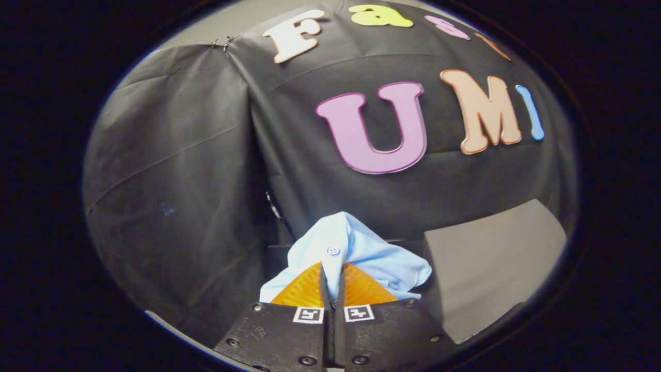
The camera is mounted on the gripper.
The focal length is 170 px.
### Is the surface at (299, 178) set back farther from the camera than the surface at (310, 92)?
Yes

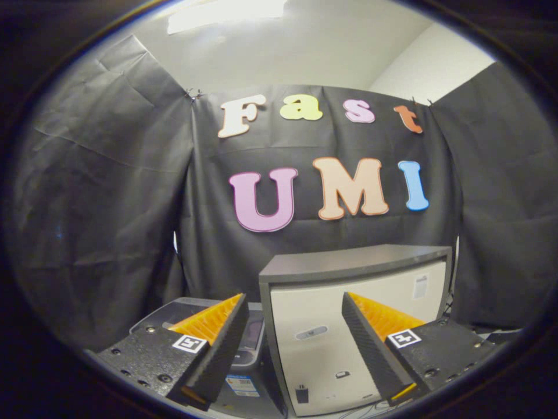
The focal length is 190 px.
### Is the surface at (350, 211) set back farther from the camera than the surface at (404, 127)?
No

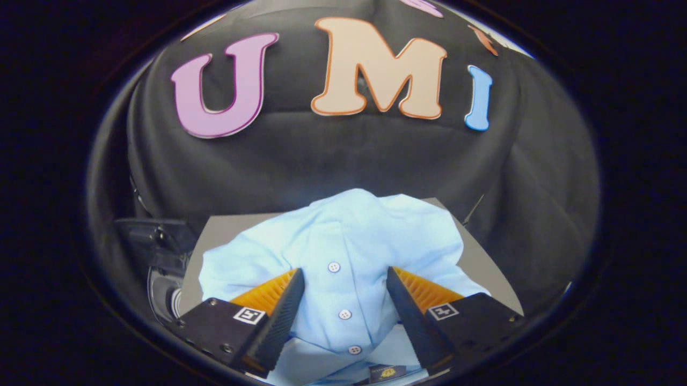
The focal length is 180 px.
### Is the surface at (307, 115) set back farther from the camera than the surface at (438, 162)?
No

